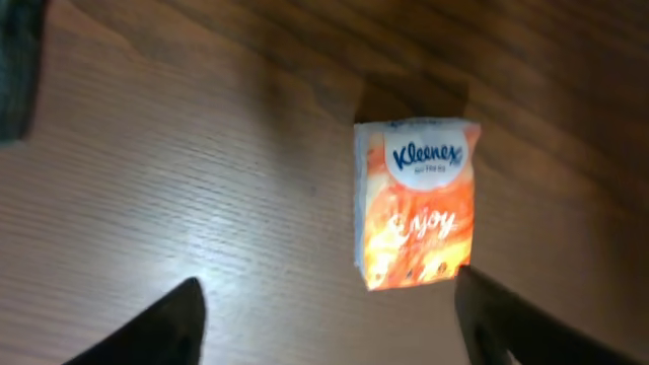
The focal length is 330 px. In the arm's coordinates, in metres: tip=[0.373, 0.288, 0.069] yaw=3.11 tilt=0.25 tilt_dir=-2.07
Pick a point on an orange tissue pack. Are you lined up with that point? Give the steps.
Orange tissue pack: pixel (416, 203)
Going straight down, the gripper lands at: (305, 219)
Error right in the image ~ 0.044 m
Error up in the image ~ 0.017 m
Image right, in the arm's axes = (cos(yaw), sin(yaw)) = (cos(3.11), sin(3.11)) = (-1.000, 0.032)
Image up, in the arm's axes = (-sin(yaw), cos(yaw)) = (-0.032, -1.000)
Move = error right * image right + error up * image up = 0.044 * (-1.000, 0.032) + 0.017 * (-0.032, -1.000) = (-0.045, -0.016) m
New position = tip + move = (0.373, 0.288) + (-0.045, -0.016) = (0.328, 0.272) m
Distance to move = sqrt((-0.045)**2 + (-0.016)**2) = 0.048 m
Lined up (within 0.02 m)? 0.048 >= 0.02, so no
